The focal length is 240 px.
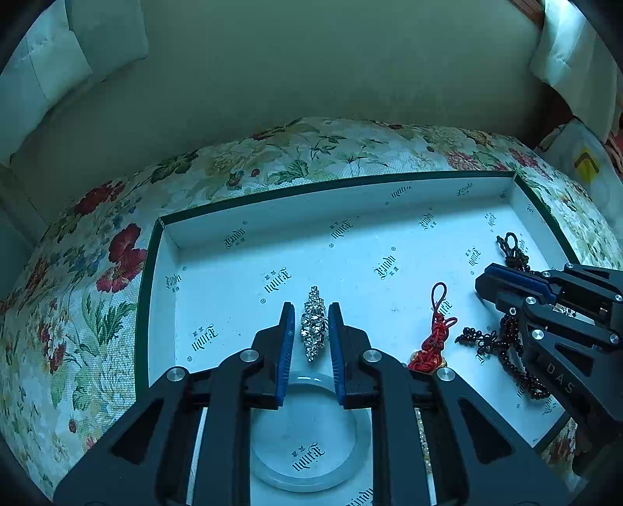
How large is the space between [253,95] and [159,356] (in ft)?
1.113

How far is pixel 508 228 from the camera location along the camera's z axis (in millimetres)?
174

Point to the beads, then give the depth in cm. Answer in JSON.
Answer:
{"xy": [506, 343], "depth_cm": 10.9}

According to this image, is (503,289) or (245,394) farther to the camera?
(503,289)

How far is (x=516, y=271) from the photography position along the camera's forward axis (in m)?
0.115

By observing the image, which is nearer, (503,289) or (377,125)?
(503,289)

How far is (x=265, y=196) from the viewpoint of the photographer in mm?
151

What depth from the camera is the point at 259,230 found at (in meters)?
0.166

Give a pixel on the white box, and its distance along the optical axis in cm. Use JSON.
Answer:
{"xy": [241, 234], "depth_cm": 16.5}

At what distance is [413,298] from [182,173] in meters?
0.282

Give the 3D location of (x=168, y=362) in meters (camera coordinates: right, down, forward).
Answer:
(-0.084, 0.065, 0.111)

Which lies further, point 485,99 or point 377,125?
point 485,99

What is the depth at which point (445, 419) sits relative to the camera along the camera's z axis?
4.8cm

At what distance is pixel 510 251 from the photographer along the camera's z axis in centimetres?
14.9

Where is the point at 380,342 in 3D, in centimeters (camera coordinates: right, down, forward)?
(3.9, 5.2, 12.7)

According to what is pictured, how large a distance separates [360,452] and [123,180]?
0.408m

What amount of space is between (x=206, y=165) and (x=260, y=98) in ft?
0.447

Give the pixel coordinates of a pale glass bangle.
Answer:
(269, 473)

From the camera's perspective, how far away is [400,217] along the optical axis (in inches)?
7.03

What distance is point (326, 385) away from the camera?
0.106 meters
